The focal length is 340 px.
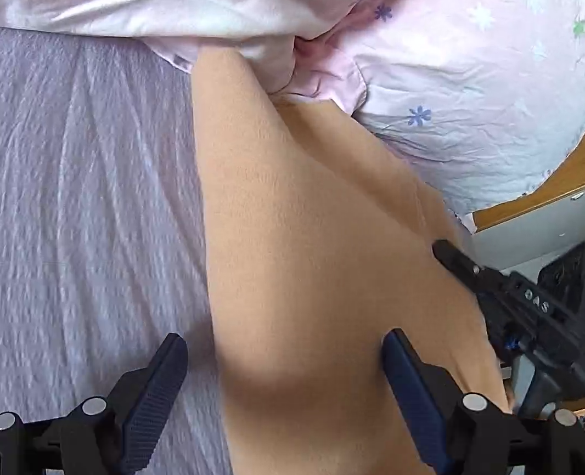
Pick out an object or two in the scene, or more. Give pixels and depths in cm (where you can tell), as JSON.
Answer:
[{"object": "purple bedsheet", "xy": [14, 233], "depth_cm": 8.3}, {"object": "tan fleece garment", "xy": [316, 244]}]

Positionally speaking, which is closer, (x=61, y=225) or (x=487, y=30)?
(x=61, y=225)

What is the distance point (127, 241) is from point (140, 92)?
0.077 metres

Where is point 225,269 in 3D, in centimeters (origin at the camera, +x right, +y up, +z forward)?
(-2.5, -1.2, 12.5)

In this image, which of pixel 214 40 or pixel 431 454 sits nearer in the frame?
pixel 431 454

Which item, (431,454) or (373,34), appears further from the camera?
(373,34)

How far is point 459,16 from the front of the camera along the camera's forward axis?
189 millimetres

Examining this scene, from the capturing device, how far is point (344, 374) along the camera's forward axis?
0.117 meters

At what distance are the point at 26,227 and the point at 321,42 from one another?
0.718 ft

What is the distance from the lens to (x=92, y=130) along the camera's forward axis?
117mm

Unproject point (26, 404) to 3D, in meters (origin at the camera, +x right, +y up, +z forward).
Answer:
(-0.078, -0.048, 0.068)

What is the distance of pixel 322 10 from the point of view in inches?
6.32

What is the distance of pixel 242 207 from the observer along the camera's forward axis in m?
0.129

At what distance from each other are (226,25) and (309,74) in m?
0.100

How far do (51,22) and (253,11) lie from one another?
98 millimetres

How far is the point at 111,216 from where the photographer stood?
0.115 m

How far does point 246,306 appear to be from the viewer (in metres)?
0.117

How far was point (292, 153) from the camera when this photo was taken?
0.467 feet
